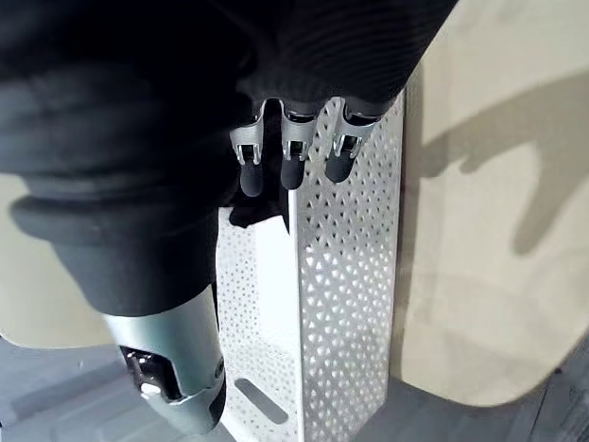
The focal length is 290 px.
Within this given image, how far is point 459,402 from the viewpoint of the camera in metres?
0.23

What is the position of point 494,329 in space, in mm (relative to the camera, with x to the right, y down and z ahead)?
(145, 79, 205)

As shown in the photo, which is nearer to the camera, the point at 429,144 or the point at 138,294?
the point at 138,294

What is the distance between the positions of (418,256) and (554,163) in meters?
0.11

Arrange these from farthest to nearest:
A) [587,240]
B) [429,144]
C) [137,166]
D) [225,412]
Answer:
[225,412] > [429,144] > [587,240] > [137,166]

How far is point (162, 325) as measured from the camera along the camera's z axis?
2.55 inches

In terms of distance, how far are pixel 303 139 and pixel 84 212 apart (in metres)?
0.10

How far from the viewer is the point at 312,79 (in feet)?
0.23

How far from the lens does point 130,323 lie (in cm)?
6.3

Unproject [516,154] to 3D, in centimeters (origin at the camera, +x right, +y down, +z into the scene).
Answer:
(13.4, -4.0, 17.7)

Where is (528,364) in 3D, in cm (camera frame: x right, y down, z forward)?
(16.0, 9.8, 19.2)

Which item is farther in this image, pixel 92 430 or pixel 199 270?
pixel 92 430

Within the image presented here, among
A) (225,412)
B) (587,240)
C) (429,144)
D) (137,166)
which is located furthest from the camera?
(225,412)

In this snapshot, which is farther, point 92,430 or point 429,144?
point 92,430

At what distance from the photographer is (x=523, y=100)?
6.60 inches

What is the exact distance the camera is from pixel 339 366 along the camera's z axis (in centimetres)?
21.0

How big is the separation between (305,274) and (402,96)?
14.9cm

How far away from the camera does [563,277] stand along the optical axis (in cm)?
17.2

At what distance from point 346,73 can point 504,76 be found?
157mm

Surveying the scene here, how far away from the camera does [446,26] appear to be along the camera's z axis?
0.620ft

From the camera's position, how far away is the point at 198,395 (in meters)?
0.08

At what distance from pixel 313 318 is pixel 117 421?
44.9cm
